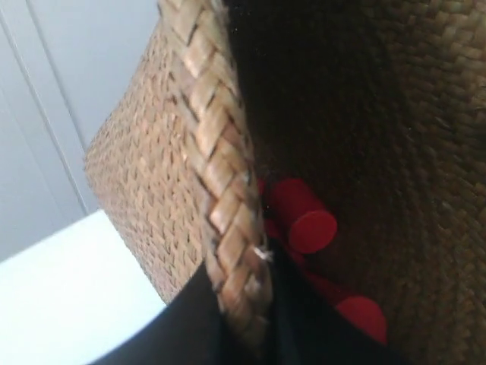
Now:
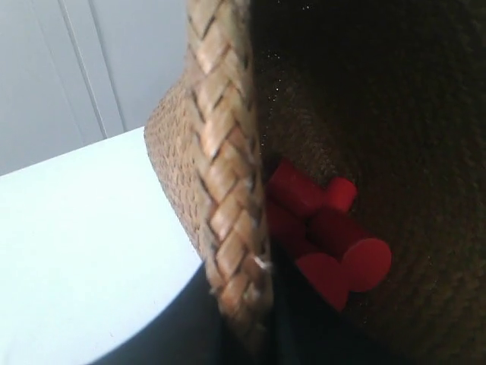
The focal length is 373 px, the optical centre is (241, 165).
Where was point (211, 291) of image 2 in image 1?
on the gripper
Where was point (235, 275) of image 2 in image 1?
moved
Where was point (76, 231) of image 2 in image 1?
[63, 311]
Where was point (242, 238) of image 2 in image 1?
moved
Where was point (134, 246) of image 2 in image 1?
[122, 318]
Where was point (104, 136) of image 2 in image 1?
[84, 213]
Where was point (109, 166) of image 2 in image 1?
[91, 242]
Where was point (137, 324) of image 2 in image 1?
out of view
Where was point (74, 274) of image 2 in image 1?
[65, 354]
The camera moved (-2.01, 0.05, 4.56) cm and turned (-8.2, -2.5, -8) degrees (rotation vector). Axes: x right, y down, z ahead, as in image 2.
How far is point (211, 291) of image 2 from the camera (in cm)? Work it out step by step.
Match in image 1: it moves with the camera, so can't triangulate
Estimated depth ≈ 8.4 cm
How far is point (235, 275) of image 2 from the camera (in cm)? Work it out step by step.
Match in image 1: it moved, so can't triangulate
Estimated depth ≈ 7.8 cm
